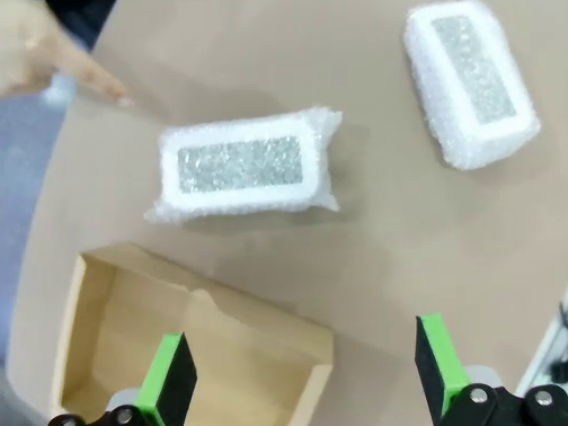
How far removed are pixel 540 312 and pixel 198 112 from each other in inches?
16.48

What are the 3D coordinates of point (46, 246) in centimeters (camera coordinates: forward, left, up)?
(43.8, 28.7, -3.9)

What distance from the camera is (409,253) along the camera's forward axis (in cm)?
38.5

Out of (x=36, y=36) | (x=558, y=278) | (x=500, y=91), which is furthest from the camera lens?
(x=558, y=278)

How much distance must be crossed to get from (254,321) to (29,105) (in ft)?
5.328

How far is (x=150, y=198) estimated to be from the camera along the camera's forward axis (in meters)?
0.418

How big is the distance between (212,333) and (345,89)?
0.282 meters

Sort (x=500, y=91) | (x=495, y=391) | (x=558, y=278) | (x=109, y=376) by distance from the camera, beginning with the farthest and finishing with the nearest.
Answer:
(x=109, y=376), (x=558, y=278), (x=500, y=91), (x=495, y=391)

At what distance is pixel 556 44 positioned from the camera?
1.171 ft

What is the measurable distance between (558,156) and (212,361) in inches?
16.83

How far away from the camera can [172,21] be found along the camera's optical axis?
41.2 cm

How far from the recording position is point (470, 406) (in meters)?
0.092

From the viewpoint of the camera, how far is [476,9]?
0.320 metres

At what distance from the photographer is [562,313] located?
47.2cm

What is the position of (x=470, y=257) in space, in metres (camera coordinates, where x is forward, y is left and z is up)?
(0.377, -0.185, -0.044)

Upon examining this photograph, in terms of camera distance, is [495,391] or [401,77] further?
[401,77]

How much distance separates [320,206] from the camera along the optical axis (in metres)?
0.395

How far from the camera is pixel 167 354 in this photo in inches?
5.22

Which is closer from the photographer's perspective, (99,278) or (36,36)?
(36,36)

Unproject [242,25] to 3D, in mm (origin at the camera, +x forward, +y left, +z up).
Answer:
(402, 44, 198)

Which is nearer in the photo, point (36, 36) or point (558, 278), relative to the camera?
point (36, 36)

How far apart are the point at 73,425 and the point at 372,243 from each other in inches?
13.01

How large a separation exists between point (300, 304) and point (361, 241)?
0.285ft
